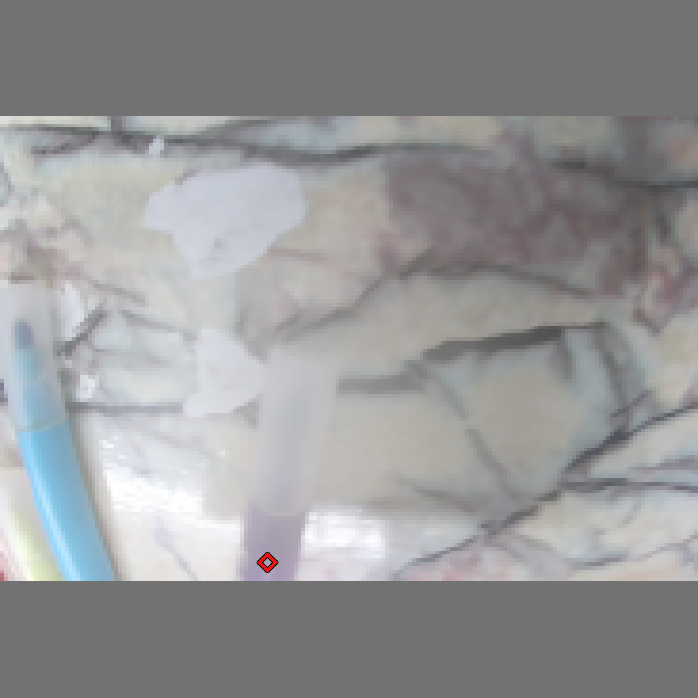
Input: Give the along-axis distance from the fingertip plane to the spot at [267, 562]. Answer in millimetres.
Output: 13 mm
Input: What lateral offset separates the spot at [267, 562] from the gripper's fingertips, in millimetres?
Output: 12 mm left
